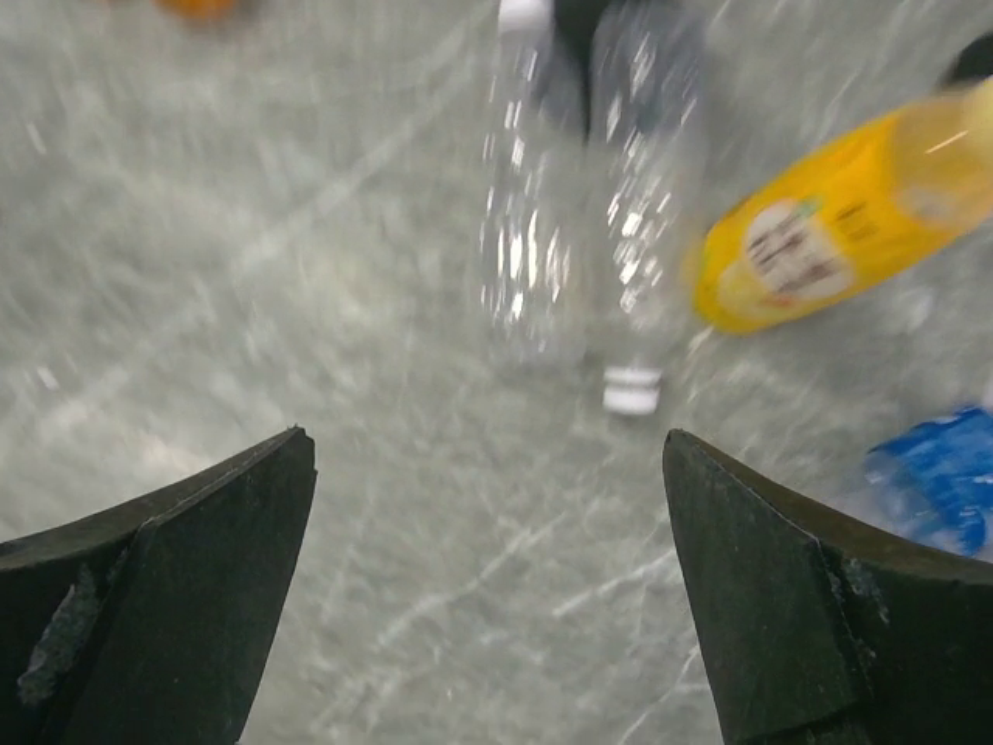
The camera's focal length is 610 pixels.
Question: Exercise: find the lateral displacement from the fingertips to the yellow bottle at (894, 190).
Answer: Right 0.13 m

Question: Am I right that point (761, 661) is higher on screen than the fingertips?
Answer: Nope

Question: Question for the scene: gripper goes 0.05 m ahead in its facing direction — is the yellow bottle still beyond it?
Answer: Yep

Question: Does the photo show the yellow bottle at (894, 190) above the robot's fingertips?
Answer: Yep

